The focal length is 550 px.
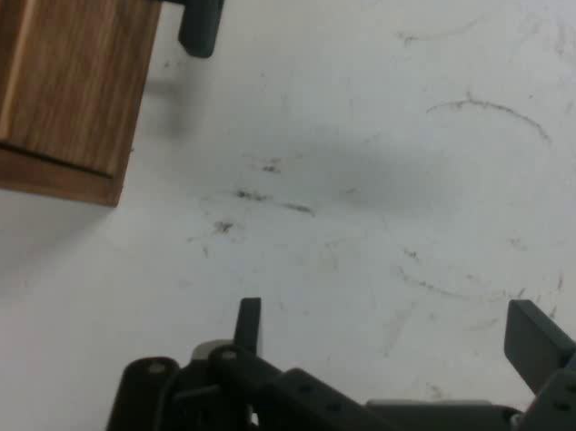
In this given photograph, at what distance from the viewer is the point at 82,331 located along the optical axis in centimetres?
33.6

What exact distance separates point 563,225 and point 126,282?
0.26 m

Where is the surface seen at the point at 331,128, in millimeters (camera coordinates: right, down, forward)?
(26, -52, 325)

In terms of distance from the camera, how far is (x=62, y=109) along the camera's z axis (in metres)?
0.26

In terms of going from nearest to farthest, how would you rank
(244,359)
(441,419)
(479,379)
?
(441,419) → (244,359) → (479,379)

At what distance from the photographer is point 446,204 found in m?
0.32

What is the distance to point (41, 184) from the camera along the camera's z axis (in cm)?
25.5

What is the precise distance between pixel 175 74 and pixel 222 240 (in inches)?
4.16

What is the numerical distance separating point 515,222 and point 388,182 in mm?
74

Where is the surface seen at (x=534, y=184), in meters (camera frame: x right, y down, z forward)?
(0.139, -0.017, 0.312)

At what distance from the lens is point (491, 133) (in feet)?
1.04

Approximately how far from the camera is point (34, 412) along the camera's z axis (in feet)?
1.10

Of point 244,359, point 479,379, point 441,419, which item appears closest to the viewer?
point 441,419

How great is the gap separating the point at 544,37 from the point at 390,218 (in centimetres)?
13.5

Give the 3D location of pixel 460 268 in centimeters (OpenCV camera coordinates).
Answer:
(9.8, 3.0, 31.4)

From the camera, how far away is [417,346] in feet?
1.03

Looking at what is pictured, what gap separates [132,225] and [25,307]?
83mm

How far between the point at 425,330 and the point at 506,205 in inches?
3.34

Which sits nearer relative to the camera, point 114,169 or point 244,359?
point 244,359

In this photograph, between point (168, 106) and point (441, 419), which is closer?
point (441, 419)

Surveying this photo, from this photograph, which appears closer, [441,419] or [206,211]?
[441,419]

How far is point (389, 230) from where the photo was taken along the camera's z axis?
0.32m

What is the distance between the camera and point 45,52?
0.778 feet
